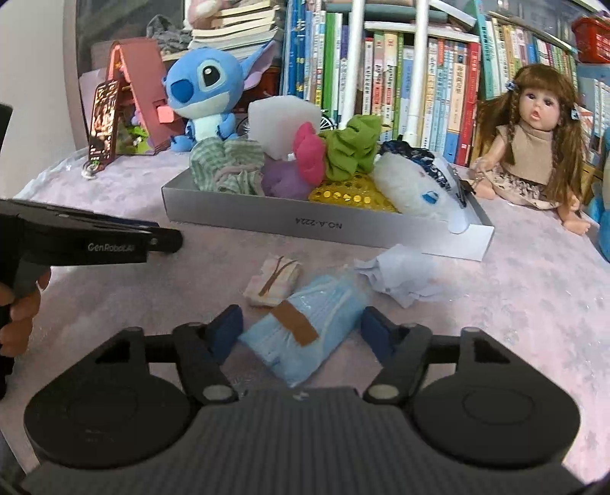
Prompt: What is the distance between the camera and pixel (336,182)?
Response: Around 248 mm.

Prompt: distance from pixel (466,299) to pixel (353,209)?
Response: Around 107 mm.

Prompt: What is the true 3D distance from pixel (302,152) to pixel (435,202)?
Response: Around 119 mm.

